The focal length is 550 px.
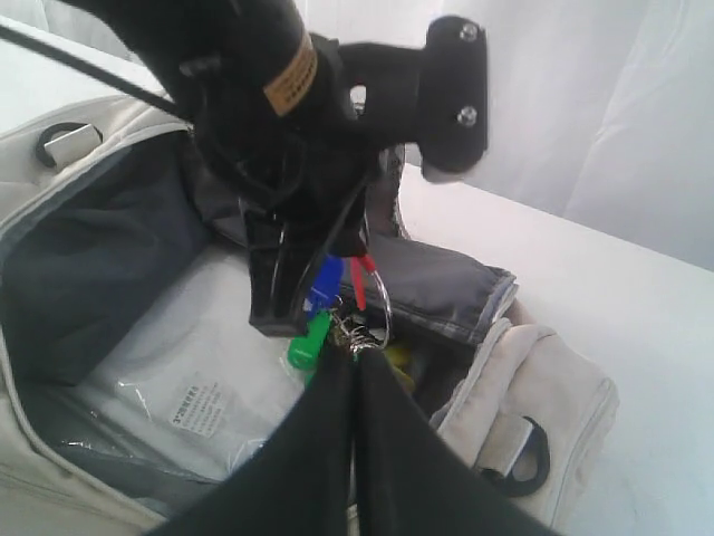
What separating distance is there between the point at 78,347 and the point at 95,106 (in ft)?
0.700

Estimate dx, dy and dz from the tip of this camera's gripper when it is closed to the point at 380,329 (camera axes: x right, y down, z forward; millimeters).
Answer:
(21, 38, 326)

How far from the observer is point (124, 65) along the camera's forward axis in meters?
0.928

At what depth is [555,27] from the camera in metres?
0.684

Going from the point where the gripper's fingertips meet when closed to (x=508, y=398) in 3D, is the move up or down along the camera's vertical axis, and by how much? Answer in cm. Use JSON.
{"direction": "down", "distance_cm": 6.0}

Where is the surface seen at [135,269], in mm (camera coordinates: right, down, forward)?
(-158, 18, 396)

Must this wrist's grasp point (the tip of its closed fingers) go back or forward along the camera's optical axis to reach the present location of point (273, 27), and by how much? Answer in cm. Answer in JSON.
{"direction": "forward", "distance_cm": 7.8}

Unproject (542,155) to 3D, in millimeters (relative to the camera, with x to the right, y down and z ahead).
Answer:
(265, -125, 782)

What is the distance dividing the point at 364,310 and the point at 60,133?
269 mm

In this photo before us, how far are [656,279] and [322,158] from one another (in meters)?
0.555

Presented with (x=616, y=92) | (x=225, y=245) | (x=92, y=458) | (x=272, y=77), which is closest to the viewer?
(x=272, y=77)

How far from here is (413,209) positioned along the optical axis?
706mm

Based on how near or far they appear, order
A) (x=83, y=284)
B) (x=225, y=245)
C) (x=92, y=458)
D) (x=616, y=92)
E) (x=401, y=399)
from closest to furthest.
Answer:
(x=401, y=399)
(x=92, y=458)
(x=83, y=284)
(x=225, y=245)
(x=616, y=92)

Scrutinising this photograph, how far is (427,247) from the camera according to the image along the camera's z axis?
20.41 inches

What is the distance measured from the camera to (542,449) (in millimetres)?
312

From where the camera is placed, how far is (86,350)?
1.167 feet

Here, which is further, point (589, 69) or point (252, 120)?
point (589, 69)

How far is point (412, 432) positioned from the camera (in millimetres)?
83

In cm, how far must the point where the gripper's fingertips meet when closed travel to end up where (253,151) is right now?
13.7

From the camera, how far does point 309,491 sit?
6.7cm

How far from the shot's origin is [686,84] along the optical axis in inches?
25.67

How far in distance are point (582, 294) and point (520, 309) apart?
0.721ft

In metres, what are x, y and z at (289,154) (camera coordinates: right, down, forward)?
(-0.029, -0.039, 0.237)

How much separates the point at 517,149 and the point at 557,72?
121mm

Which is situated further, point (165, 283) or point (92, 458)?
point (165, 283)

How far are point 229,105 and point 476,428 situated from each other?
215 mm
